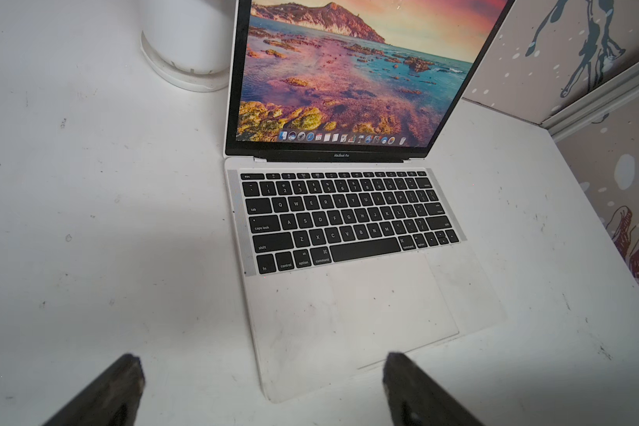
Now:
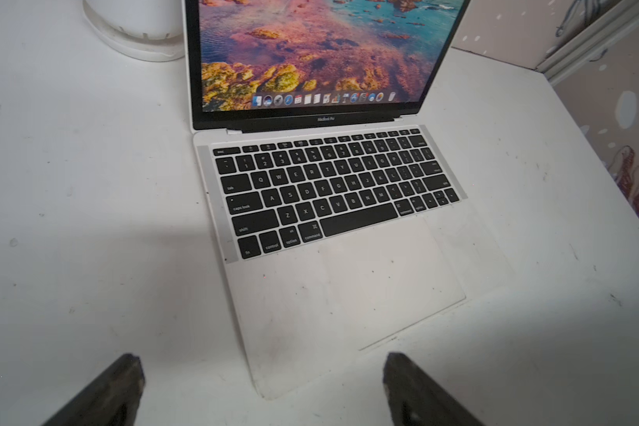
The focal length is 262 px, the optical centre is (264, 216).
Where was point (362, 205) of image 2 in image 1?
[369, 237]
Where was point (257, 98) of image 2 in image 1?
[283, 133]
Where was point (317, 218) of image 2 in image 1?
[327, 244]
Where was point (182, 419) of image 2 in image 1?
[197, 411]
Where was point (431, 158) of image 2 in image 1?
[435, 200]
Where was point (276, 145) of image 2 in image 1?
[296, 175]
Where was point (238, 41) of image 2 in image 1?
[273, 85]
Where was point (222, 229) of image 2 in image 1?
[244, 246]
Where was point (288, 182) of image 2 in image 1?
[304, 209]
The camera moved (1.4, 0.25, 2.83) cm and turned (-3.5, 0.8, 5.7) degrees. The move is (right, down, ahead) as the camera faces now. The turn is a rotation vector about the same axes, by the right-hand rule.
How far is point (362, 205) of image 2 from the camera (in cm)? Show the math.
In image 1: (369, 237)
Lens distortion: small
Corrected for the turn = (369, 237) rotated by (3.5, -0.8, -5.7) degrees = (365, 211)
Shift in y = 211 − 205 = 6 px, too small to triangulate
Estimated depth ≈ 27.2 cm
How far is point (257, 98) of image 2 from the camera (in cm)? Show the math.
In image 1: (283, 133)
Lens distortion: small, but non-square pixels can throw off triangulation
Estimated depth ≈ 24.3 cm
